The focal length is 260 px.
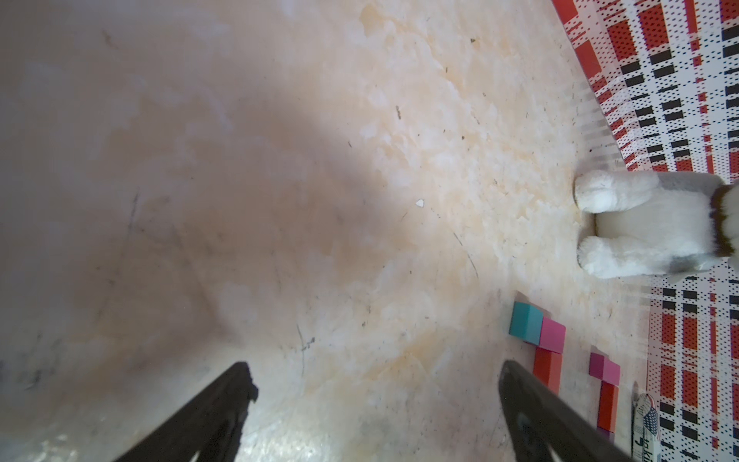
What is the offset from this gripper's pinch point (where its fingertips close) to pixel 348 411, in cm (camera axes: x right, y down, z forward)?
(-1.3, 4.4, 4.8)

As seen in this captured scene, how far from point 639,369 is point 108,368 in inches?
32.66

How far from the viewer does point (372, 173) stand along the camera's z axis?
0.512 ft

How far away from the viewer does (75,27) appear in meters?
0.087

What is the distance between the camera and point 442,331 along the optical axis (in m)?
0.189

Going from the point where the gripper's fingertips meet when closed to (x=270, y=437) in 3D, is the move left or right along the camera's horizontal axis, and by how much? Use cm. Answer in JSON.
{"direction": "left", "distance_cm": 4.7}

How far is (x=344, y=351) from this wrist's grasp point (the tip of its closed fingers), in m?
0.052

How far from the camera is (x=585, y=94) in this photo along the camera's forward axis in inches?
14.89

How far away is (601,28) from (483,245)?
16.19 inches

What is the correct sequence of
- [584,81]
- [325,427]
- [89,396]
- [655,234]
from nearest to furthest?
[89,396] → [325,427] → [655,234] → [584,81]

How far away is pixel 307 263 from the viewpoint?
0.132m

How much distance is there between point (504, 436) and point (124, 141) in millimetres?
326

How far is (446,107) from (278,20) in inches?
4.89

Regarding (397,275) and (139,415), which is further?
(397,275)

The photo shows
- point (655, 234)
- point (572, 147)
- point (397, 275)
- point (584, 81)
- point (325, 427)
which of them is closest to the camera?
point (325, 427)

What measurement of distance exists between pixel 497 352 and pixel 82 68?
0.298m

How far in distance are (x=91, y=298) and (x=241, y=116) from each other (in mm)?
83

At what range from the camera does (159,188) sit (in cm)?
9.8

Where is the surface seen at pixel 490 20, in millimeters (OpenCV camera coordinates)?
(107, -176, 235)

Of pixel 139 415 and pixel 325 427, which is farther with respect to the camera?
pixel 325 427

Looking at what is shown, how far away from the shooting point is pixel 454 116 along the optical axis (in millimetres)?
202

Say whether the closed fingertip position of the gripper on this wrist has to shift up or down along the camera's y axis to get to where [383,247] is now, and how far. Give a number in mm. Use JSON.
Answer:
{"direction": "up", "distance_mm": 40}

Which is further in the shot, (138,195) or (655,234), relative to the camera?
(655,234)

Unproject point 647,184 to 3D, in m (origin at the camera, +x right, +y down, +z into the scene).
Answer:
(0.327, -0.049, 0.307)

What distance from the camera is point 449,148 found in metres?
0.198

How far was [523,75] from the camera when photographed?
0.270m

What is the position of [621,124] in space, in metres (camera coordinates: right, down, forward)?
(0.494, -0.193, 0.514)
